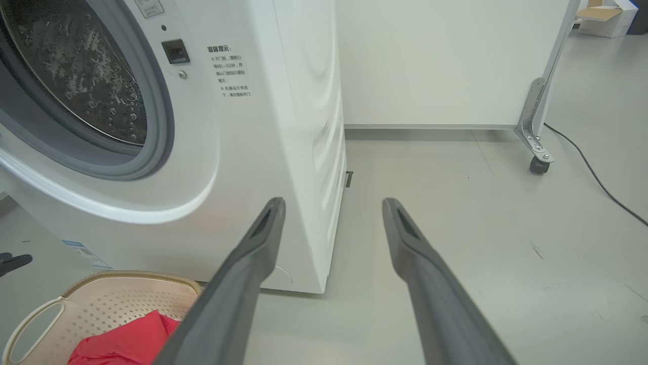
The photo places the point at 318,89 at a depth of 415 millimeters.
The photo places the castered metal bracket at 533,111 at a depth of 740 millimeters.
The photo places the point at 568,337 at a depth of 394 millimeters.
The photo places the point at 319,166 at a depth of 429 millimeters.
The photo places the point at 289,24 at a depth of 259 millimeters.
